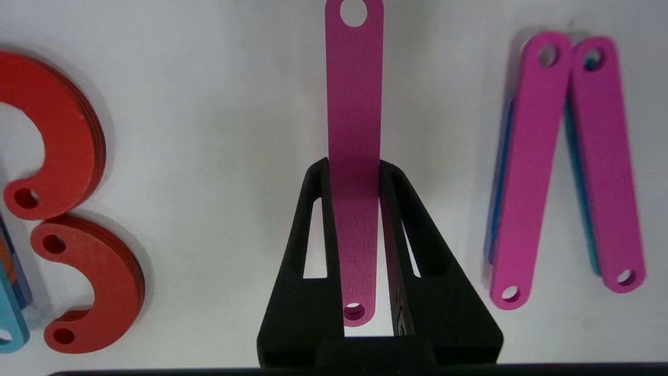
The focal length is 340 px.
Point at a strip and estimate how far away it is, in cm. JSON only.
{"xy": [353, 79], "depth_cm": 10.7}
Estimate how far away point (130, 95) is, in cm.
14.3
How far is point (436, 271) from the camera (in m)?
0.09
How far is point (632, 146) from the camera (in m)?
0.16
